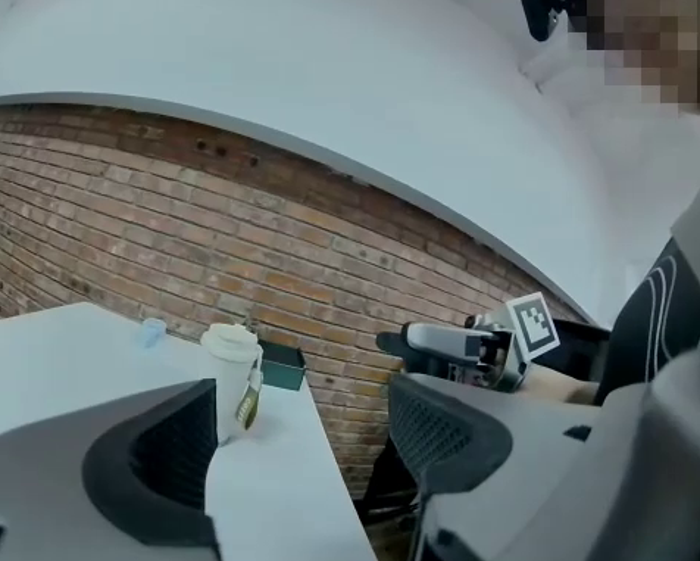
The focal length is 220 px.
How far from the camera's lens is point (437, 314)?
89.3 centimetres

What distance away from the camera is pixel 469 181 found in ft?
2.460

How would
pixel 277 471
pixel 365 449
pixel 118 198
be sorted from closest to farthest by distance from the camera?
pixel 277 471 < pixel 118 198 < pixel 365 449

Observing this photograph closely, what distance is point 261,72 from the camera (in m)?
0.465

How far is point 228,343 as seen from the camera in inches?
10.39

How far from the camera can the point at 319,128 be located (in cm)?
54.3

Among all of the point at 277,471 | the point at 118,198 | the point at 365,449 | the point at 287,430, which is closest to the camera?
the point at 277,471

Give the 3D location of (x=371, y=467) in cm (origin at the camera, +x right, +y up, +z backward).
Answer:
(13.3, -85.6, -86.9)

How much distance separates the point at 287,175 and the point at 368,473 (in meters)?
1.296

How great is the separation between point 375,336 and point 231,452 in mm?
595

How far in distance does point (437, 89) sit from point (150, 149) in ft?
3.506

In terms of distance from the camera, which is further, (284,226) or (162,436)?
(284,226)

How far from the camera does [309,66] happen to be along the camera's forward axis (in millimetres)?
516

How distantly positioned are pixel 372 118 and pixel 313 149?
0.710 feet

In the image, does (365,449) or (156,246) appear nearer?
(156,246)

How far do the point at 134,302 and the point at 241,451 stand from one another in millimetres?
581

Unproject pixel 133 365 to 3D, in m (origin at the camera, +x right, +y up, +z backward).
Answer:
(-0.460, -0.197, -0.325)

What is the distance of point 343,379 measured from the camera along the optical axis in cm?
76.2

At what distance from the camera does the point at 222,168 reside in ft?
1.886

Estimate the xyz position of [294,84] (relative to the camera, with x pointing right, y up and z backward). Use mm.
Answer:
(-135, 576, -506)

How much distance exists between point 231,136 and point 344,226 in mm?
486

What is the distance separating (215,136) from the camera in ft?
1.814
